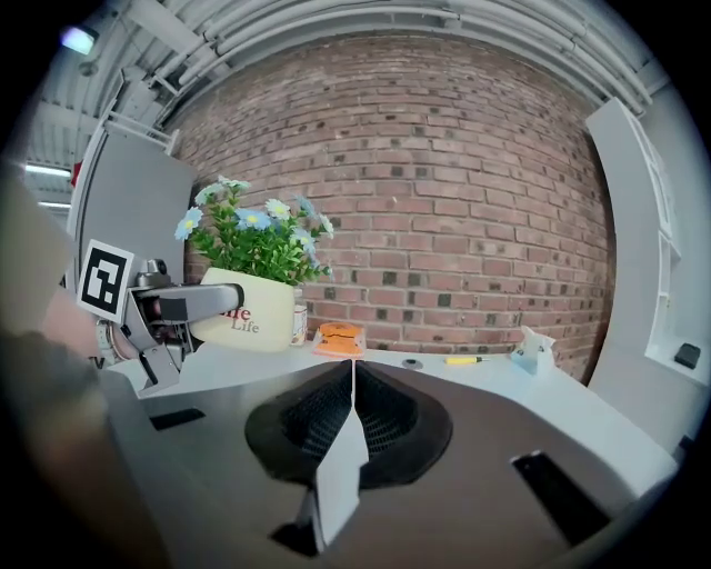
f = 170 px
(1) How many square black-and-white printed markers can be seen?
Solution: Just one
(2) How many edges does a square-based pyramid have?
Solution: Eight edges
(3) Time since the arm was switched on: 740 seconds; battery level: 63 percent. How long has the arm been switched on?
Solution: The arm has been switched on for 740 seconds.
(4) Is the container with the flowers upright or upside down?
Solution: It is roughly upright, with the flowers at the top.
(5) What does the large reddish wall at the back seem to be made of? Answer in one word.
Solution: Brick
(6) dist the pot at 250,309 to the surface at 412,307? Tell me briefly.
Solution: About 449mm, straight-line.
